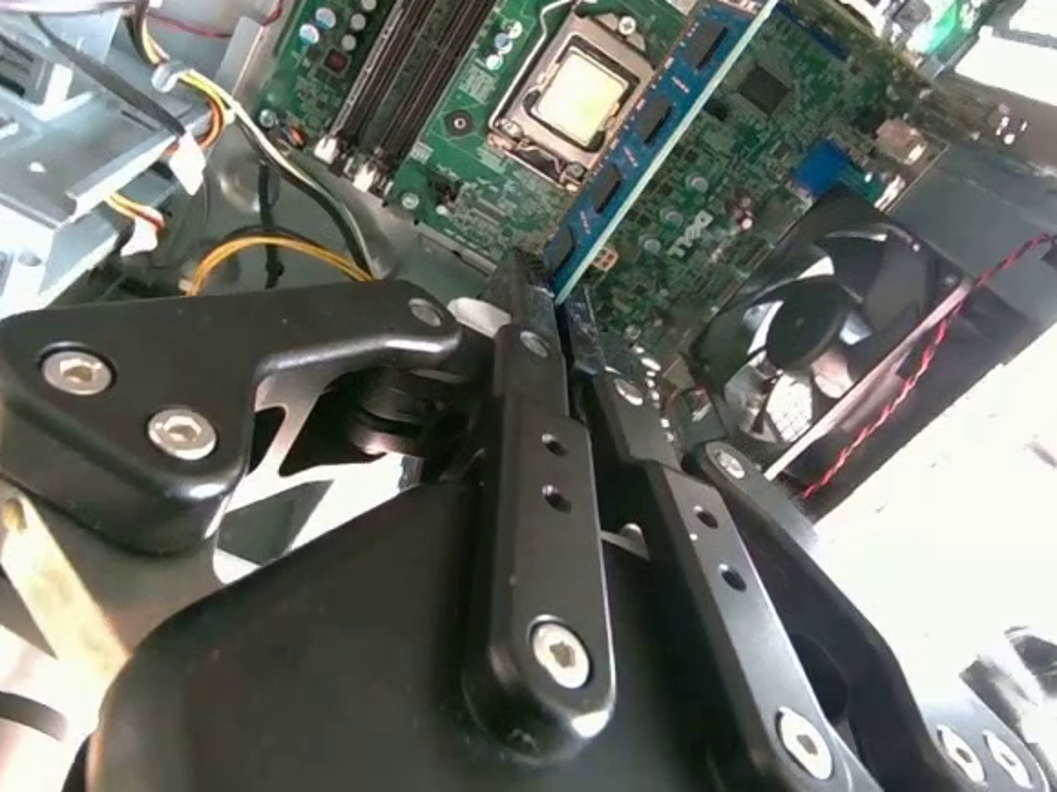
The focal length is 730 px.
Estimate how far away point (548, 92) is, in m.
0.309
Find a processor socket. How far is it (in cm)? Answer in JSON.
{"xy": [579, 84], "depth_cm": 30.7}
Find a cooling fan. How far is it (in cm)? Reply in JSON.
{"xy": [802, 354], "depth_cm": 25.6}
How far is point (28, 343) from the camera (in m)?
0.075
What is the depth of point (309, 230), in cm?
35.6
